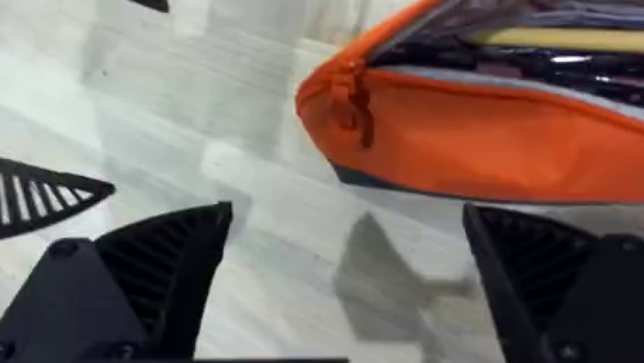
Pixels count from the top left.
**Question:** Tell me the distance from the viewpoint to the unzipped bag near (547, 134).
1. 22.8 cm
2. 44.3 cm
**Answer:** 1.

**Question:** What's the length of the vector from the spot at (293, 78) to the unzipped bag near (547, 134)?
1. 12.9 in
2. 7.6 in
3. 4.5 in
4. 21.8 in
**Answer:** 2.

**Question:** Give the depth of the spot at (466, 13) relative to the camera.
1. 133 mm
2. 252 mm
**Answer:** 2.

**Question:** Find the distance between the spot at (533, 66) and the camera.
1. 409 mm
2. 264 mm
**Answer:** 2.

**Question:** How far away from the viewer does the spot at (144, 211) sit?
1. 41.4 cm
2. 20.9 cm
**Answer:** 1.

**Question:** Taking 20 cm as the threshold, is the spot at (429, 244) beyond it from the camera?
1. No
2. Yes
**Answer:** 2.

